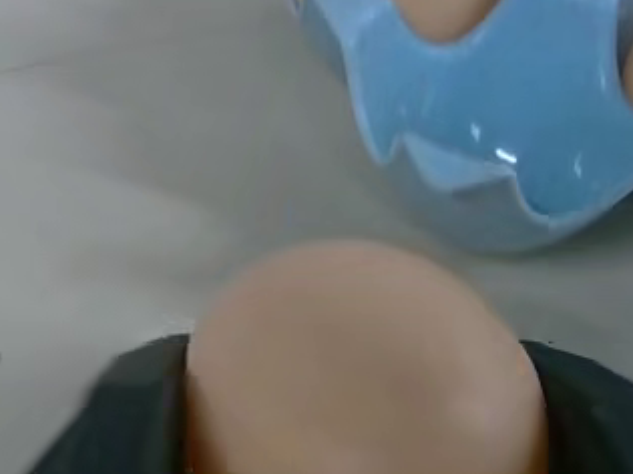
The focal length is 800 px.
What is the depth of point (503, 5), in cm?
13.0
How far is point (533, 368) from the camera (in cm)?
8.7
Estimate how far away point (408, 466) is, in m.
0.075
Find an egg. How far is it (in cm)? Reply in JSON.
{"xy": [364, 400], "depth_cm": 7.8}
